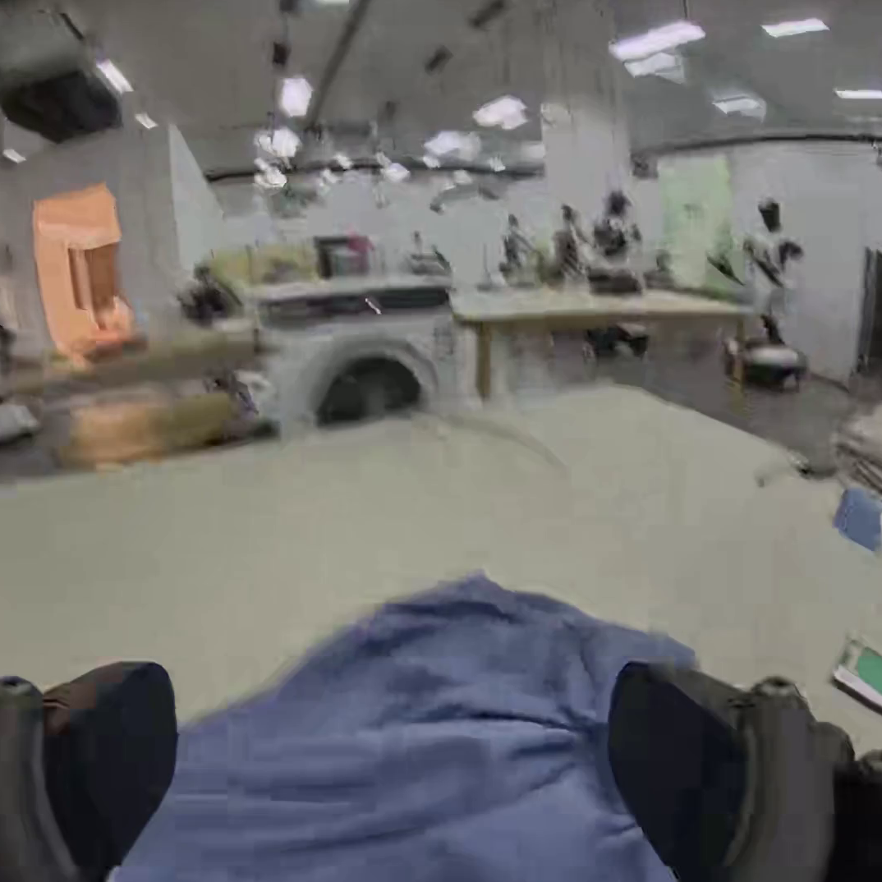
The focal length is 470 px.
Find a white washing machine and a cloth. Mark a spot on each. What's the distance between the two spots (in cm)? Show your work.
White washing machine: pixel (365, 347), depth ≈ 134.6 cm
Cloth: pixel (415, 807), depth ≈ 24.5 cm
Gap in the image plane ≈ 53.1 cm
Depth gap = 134.6 − 24.5 = 110.1 cm
Distance = √(gap in the image plane² + depth gap²) = √(53.1² + 110.1²) = 122.2 cm
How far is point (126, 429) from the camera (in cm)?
154.2
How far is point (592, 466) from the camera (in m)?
0.735
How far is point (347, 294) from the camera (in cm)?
127.3
